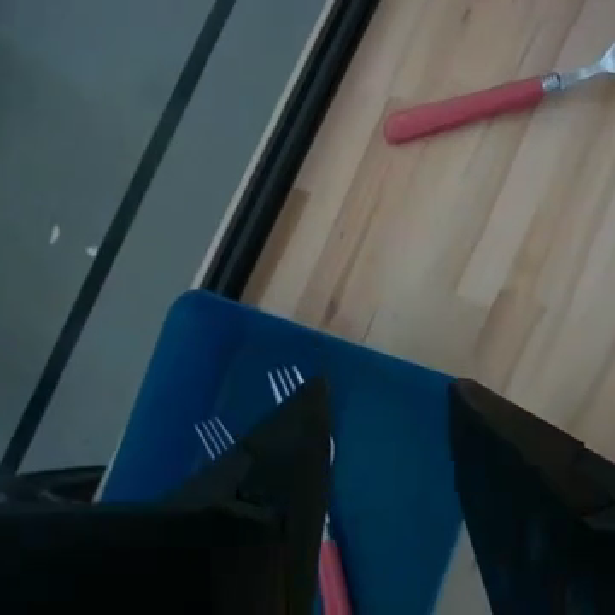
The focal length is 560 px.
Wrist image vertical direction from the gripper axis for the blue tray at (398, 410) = down
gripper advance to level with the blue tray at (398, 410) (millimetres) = 181
